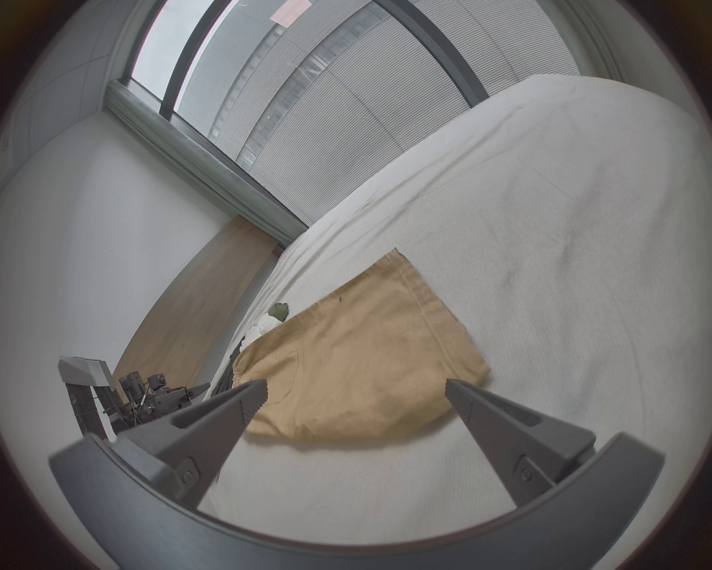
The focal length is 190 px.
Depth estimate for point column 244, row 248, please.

approximately 1233 mm

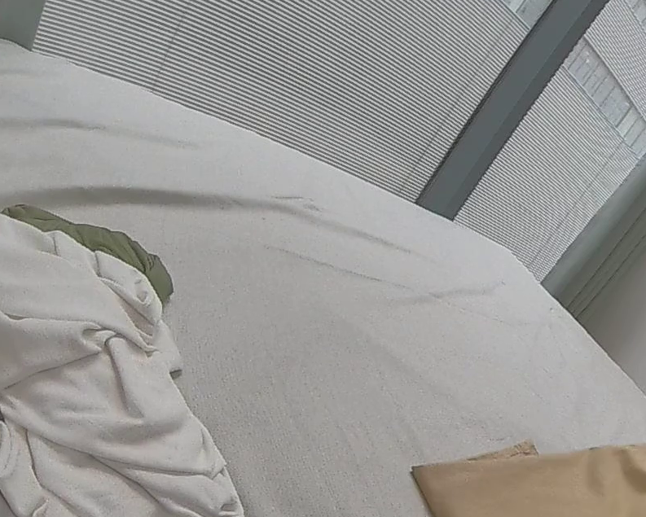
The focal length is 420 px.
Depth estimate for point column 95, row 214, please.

approximately 454 mm

